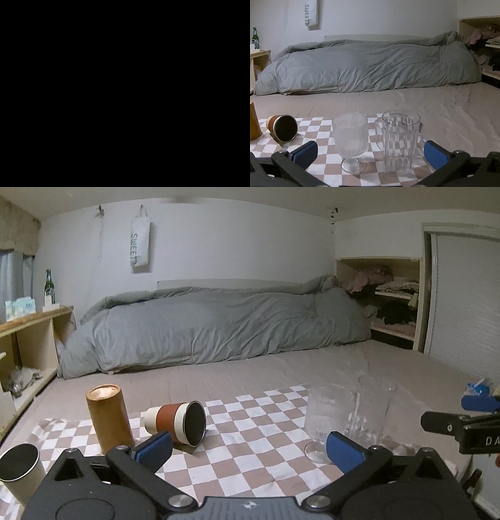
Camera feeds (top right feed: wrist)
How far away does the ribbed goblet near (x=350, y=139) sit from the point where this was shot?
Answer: roughly 31.1 centimeters
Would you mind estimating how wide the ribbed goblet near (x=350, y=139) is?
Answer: roughly 6.8 centimeters
